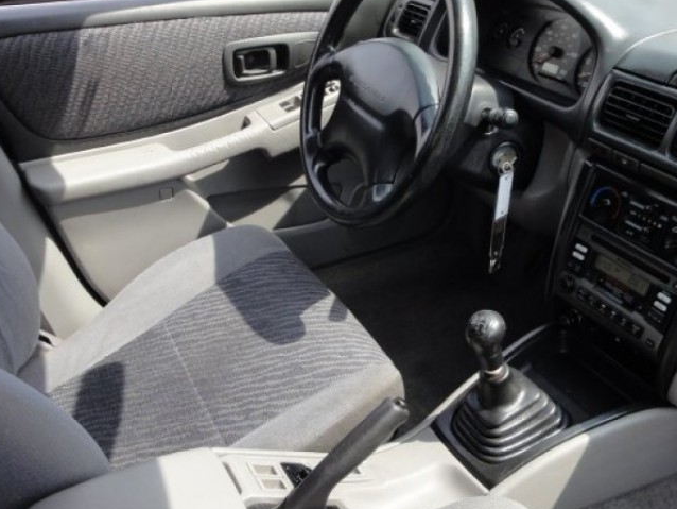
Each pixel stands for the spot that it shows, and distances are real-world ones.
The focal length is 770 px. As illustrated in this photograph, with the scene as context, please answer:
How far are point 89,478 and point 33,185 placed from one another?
1012 millimetres

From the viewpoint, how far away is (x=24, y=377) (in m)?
1.30

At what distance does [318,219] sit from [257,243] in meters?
0.50

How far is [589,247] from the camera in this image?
144cm

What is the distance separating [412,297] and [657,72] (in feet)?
3.34

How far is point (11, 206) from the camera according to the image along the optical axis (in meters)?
1.67

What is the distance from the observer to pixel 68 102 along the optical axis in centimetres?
172

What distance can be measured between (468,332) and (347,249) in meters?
0.90

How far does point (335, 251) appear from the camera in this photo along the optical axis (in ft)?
6.92

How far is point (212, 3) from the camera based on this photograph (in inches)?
71.8

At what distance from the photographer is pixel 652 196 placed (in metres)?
1.31

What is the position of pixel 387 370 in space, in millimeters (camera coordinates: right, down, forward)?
(83, 194, 1285)

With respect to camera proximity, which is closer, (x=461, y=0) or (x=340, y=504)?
(x=340, y=504)

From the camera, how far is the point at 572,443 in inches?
51.8

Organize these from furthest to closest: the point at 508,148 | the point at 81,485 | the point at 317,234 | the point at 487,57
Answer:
1. the point at 317,234
2. the point at 487,57
3. the point at 508,148
4. the point at 81,485

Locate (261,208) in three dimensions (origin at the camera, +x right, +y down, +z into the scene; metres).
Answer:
(-0.20, -0.12, 2.01)

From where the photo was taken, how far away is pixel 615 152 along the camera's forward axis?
1.35 metres

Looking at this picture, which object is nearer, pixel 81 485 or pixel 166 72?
pixel 81 485

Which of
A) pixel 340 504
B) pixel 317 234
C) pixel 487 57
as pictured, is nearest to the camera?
pixel 340 504

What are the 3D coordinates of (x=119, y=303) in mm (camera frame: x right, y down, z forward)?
(-426, 96, 1515)

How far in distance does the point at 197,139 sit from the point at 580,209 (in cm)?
93

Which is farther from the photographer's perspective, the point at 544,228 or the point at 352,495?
the point at 544,228

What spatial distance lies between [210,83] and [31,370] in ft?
2.76
